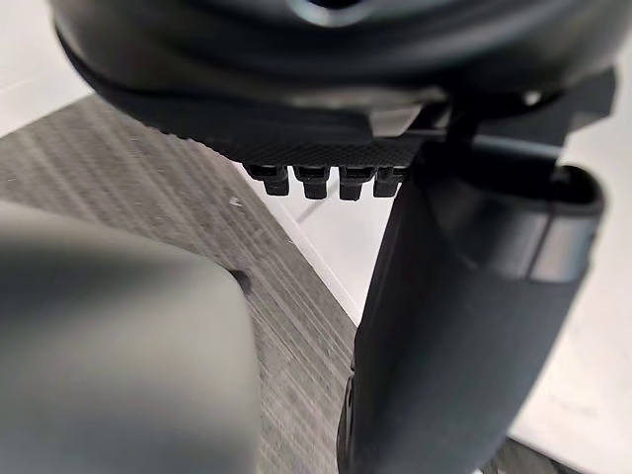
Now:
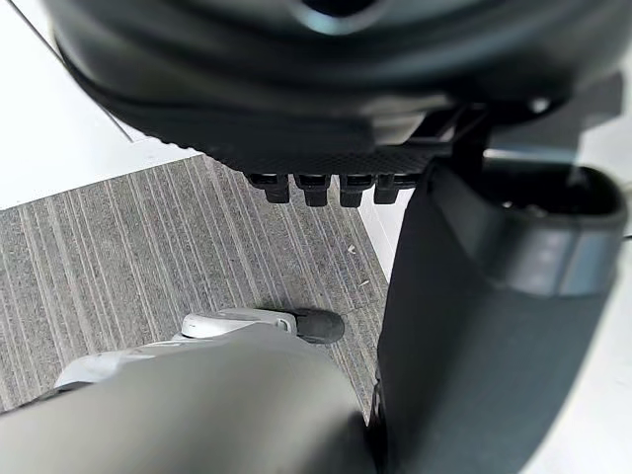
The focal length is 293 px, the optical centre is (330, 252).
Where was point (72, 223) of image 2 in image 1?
out of view
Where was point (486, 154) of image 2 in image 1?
moved
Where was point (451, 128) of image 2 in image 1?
on the gripper
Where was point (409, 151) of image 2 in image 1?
on the gripper
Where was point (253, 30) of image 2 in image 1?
on the gripper
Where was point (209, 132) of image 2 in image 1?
on the gripper
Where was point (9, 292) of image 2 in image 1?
out of view
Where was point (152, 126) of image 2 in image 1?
on the gripper
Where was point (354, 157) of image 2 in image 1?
on the gripper
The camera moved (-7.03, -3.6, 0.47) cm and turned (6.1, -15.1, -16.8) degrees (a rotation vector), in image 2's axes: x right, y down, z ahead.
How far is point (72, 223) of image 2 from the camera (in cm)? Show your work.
Same point in image 1: out of view, so can't triangulate
Depth by eye ≈ 58.6 cm
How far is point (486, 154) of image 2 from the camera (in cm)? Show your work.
Same point in image 1: it moved, so can't triangulate
Depth by eye ≈ 4.5 cm
